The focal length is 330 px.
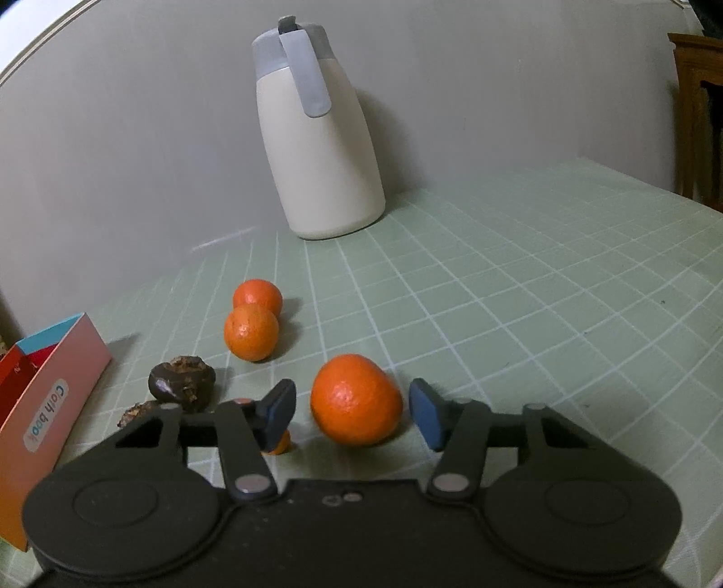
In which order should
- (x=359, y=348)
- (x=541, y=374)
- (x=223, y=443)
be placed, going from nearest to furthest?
1. (x=223, y=443)
2. (x=541, y=374)
3. (x=359, y=348)

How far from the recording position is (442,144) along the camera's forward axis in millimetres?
495

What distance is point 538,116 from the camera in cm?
48.2

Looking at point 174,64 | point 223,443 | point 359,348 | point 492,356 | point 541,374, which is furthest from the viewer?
point 174,64

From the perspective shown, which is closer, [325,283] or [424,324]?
[424,324]

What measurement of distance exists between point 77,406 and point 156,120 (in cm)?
43.0

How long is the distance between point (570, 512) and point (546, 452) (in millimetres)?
20

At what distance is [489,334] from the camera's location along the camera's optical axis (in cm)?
20.0

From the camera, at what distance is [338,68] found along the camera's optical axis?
1.075 feet

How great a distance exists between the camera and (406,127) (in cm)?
47.5

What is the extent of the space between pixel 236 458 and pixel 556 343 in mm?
184

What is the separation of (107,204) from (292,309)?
1.457 feet

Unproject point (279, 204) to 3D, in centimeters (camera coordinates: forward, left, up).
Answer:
(50.7, 11.7, 16.4)

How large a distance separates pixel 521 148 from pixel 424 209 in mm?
284

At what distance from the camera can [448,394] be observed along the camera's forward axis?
0.561 ft

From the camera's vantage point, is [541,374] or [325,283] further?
[325,283]

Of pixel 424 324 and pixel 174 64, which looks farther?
pixel 174 64

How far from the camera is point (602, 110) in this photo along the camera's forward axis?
18.81 inches

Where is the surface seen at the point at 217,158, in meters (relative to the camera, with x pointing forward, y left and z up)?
(0.456, 0.210, 0.231)

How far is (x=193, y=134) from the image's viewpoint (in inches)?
16.92

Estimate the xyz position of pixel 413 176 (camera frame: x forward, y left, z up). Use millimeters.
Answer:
(516, -98, 215)

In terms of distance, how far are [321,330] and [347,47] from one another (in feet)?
1.437

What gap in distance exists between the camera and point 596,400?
0.133 meters
